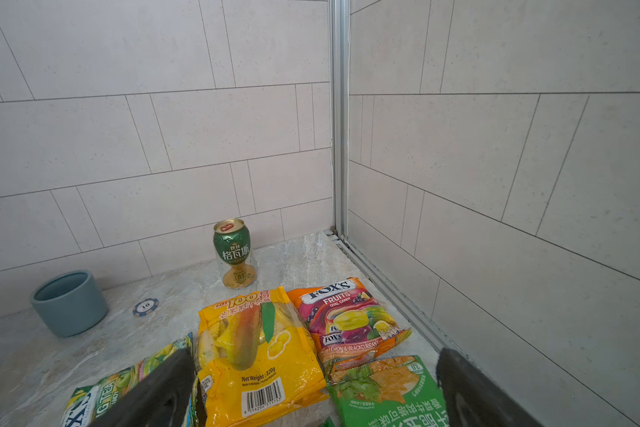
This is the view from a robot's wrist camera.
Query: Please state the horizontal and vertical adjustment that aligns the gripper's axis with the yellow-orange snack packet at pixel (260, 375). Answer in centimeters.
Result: Left 5.9 centimeters, down 19.5 centimeters.
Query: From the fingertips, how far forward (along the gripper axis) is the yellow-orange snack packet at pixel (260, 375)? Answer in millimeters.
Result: Around 126 millimeters.
